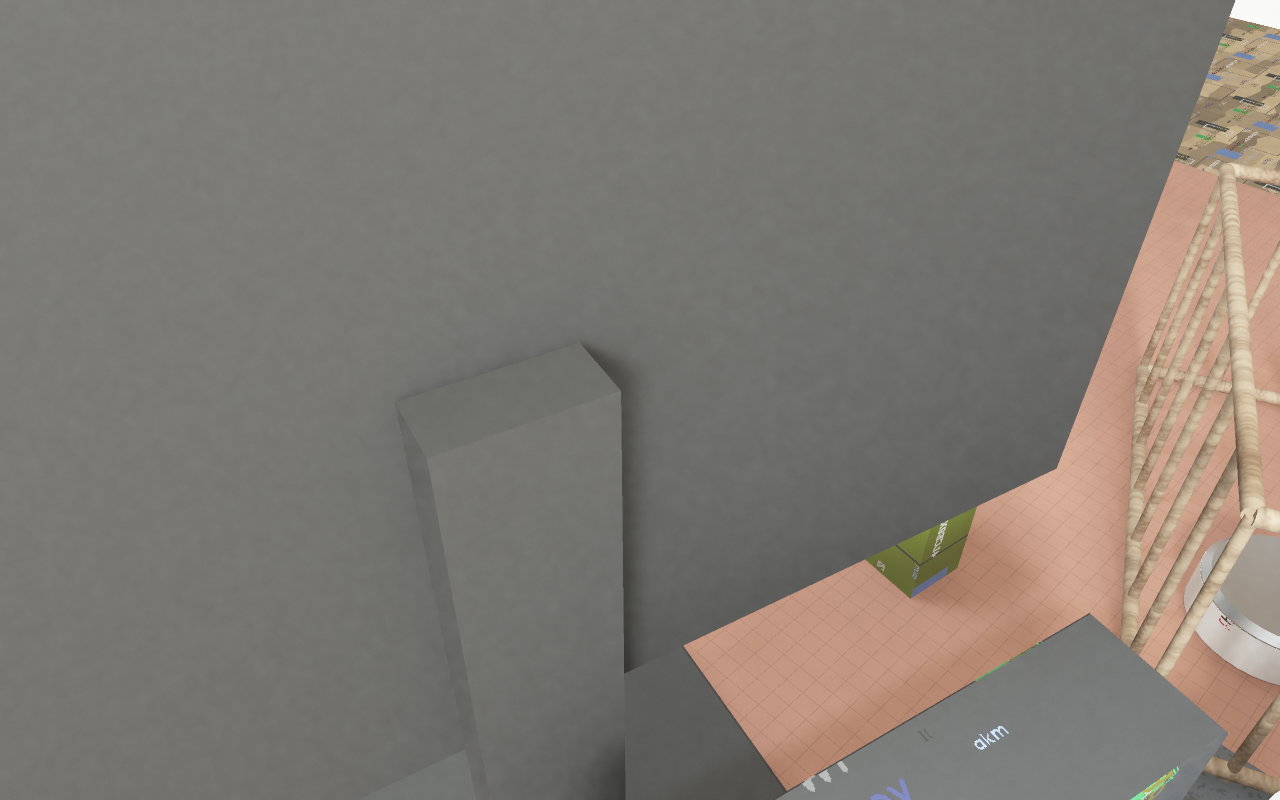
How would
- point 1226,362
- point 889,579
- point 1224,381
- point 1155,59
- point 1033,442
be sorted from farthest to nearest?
point 1224,381, point 889,579, point 1226,362, point 1033,442, point 1155,59

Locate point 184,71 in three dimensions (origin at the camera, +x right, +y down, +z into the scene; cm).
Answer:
(-8.9, -6.4, 19.0)

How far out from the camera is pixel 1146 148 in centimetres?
37.0

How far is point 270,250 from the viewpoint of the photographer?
0.220 meters

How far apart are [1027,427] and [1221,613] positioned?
0.177m

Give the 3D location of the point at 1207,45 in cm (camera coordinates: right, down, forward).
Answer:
(20.5, -12.8, 35.2)

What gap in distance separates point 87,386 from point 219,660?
103 millimetres

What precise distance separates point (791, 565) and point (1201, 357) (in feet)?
0.982

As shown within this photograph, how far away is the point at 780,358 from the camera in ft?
1.090

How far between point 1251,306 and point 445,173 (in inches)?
24.74

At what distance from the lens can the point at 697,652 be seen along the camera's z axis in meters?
0.533

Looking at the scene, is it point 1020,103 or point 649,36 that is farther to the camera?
point 1020,103

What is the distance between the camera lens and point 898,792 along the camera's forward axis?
0.304m

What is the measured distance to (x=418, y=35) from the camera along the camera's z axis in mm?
209

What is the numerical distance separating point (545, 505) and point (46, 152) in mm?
146

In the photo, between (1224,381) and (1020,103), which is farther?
(1224,381)

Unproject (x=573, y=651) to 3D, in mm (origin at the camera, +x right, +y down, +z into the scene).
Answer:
(-22, 83, 323)

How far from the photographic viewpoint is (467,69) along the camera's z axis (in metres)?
0.219

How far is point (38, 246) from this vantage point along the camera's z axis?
0.641ft

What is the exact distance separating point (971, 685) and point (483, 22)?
26.2 cm

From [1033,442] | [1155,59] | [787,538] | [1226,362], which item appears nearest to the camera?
[1155,59]

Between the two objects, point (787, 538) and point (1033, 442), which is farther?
point (1033, 442)

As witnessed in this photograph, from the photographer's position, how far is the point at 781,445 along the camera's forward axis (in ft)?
1.186
